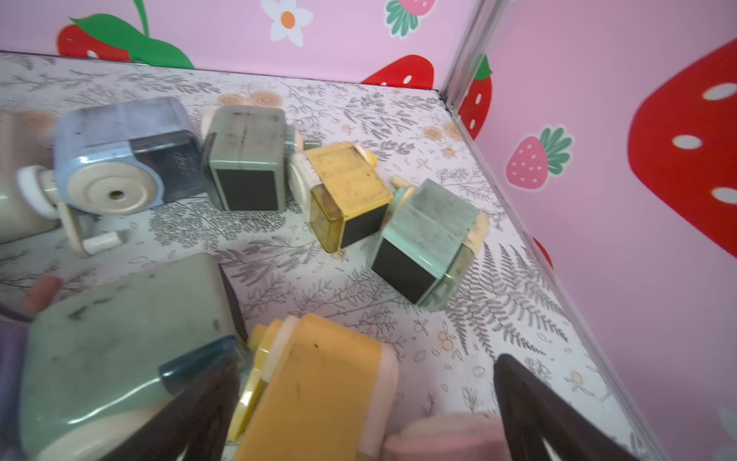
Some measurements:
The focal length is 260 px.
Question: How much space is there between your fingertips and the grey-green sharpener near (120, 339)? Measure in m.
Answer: 0.111

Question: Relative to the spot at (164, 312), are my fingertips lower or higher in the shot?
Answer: lower

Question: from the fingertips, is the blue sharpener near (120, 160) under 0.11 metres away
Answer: no

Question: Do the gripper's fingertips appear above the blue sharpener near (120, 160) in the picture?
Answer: no

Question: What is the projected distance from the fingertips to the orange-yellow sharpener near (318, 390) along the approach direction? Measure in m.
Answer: 0.021

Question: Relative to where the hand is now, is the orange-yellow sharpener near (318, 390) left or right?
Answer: left

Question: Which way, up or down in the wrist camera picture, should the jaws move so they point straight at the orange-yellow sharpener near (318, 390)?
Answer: down

